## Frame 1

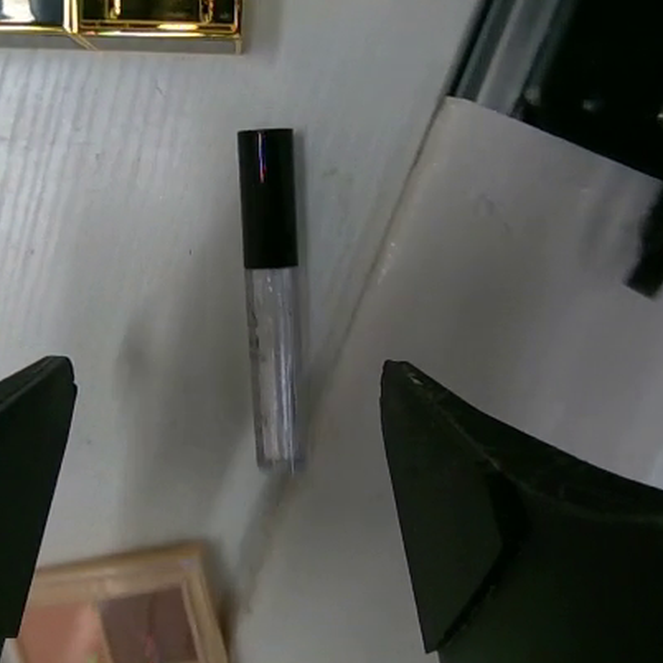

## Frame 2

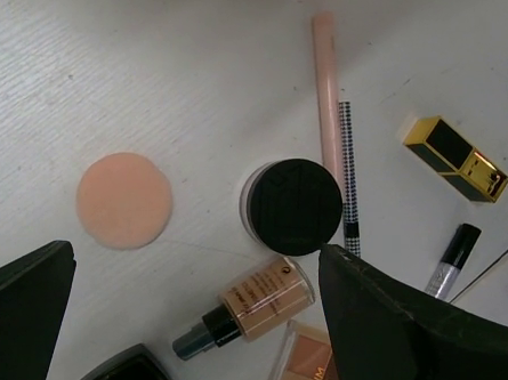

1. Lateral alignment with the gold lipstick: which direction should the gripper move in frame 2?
right
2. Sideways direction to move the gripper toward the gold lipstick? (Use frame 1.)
left
